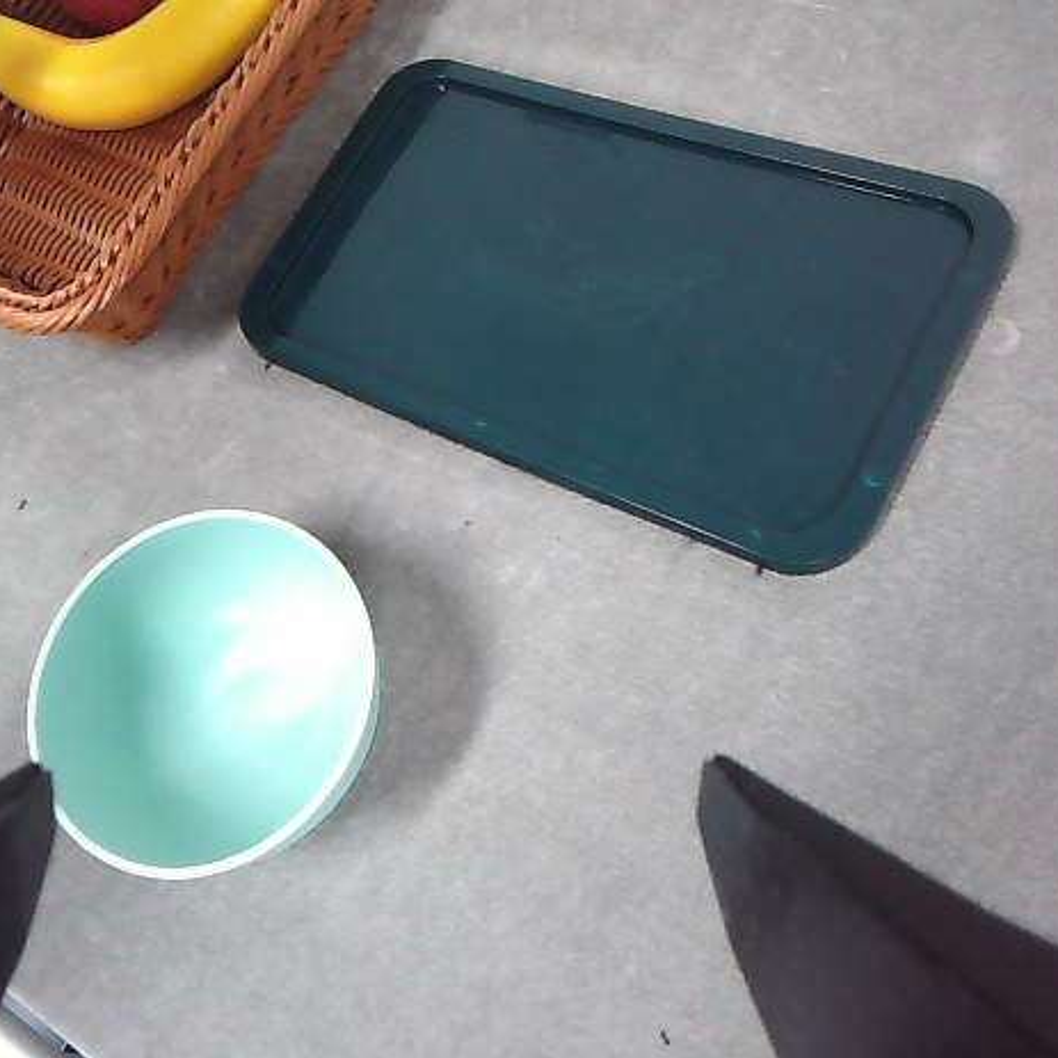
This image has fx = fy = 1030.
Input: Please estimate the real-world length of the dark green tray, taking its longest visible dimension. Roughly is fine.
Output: 0.27 metres.
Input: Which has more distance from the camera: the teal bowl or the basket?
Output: The basket.
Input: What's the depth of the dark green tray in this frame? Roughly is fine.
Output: 0.40 metres.
